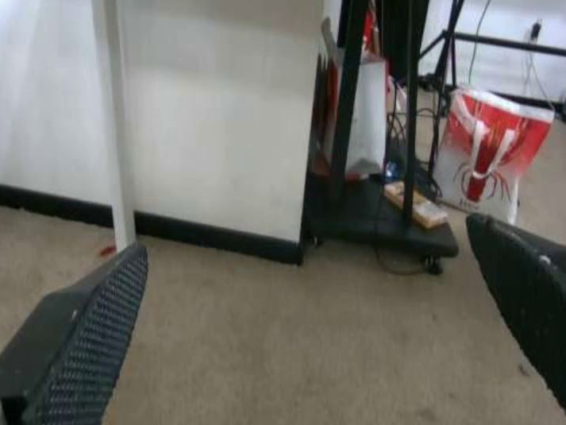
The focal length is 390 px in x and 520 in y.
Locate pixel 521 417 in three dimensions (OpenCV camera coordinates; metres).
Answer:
(0.438, 0.282, 0.719)

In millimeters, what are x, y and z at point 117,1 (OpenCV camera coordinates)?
(-355, -338, 811)

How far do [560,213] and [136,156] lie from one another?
1.496 metres

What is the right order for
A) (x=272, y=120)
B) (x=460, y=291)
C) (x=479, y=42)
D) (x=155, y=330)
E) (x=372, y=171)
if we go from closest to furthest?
(x=155, y=330)
(x=272, y=120)
(x=460, y=291)
(x=372, y=171)
(x=479, y=42)

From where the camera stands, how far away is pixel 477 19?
262.8cm

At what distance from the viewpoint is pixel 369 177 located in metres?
1.233

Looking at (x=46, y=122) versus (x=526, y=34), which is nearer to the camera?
(x=46, y=122)

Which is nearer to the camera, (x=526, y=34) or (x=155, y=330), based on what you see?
(x=155, y=330)

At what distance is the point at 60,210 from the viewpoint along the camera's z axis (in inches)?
39.27

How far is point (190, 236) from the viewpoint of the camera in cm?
98.3

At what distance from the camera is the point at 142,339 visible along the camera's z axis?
74.9 cm

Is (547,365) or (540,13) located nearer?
(547,365)

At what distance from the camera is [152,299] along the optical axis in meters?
0.829

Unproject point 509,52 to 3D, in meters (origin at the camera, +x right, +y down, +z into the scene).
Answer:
(1.539, -0.819, 2.649)

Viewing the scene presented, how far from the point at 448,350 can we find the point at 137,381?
625 millimetres

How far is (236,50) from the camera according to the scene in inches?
32.44

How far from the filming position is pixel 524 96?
2.746 meters

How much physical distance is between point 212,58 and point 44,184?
0.529 metres

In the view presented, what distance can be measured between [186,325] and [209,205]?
0.253m

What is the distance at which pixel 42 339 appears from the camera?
0.073 m

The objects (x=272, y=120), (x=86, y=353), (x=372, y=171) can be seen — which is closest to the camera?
(x=86, y=353)

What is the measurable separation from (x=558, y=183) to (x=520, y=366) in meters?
1.163

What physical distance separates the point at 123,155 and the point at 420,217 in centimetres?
76.4
